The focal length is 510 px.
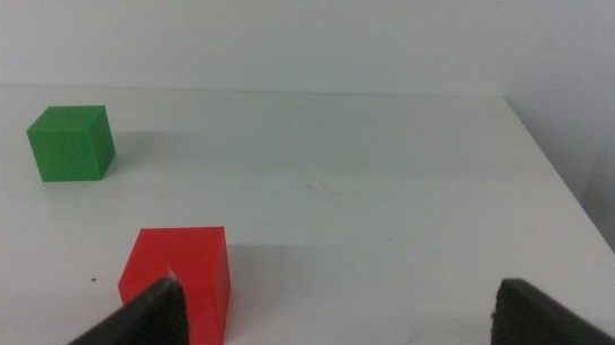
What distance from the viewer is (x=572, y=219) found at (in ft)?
1.367

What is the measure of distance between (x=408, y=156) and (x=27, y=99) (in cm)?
42.2

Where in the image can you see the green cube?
[70, 143]

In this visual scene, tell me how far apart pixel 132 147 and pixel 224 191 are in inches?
4.69

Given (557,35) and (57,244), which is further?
(557,35)

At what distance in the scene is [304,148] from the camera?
0.502m

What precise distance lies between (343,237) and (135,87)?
1.259 feet

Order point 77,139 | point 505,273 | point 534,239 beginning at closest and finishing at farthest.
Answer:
point 505,273 → point 534,239 → point 77,139

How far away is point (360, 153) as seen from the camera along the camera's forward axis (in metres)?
0.500

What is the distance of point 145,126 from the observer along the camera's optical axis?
1.735 feet

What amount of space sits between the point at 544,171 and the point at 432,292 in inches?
8.58

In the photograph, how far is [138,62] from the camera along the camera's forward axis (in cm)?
63.3

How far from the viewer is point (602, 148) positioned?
25.73 inches

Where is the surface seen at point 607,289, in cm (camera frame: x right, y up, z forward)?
(20.7, -8.1, 34.9)

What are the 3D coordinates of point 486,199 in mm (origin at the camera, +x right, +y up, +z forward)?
(154, -23, 438)

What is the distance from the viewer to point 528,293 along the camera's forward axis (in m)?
0.106

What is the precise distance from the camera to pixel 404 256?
0.370 m

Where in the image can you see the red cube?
(199,257)

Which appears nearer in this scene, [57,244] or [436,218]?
[57,244]
